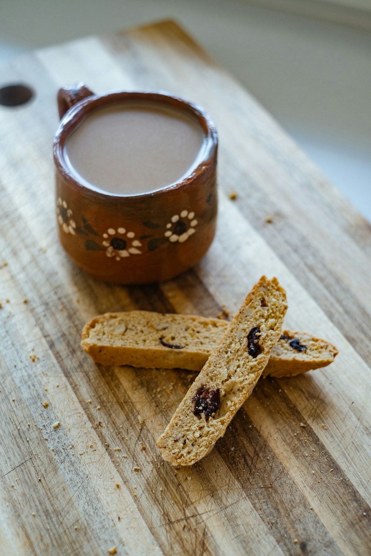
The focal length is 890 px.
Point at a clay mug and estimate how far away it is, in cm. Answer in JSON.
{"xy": [138, 217], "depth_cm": 42.5}
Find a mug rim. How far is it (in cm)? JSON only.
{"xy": [138, 96], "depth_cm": 46.5}
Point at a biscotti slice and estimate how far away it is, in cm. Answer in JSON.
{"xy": [188, 344], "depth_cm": 44.0}
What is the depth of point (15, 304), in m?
0.47
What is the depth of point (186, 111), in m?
0.46
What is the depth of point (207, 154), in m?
0.43
